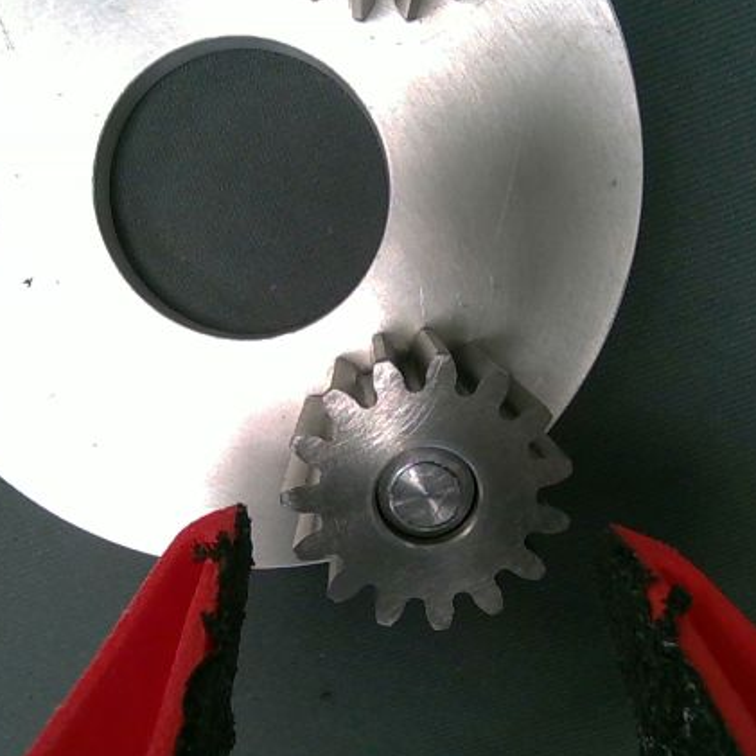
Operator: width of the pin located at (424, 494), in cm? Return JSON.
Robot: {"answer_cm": 1.4}
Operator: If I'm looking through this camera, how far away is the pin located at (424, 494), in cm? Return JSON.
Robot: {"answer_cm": 9.7}
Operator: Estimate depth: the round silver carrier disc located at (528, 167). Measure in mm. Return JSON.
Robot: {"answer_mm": 116}
